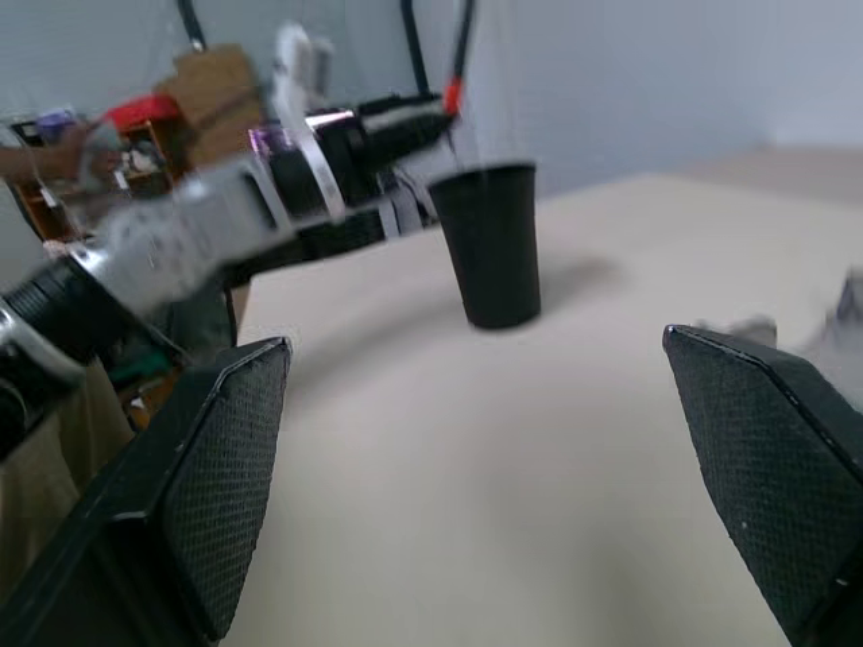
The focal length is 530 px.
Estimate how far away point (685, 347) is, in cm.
9.4
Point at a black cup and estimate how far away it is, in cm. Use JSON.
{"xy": [499, 297], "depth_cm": 42.1}
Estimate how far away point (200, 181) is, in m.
0.338
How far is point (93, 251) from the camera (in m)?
0.320
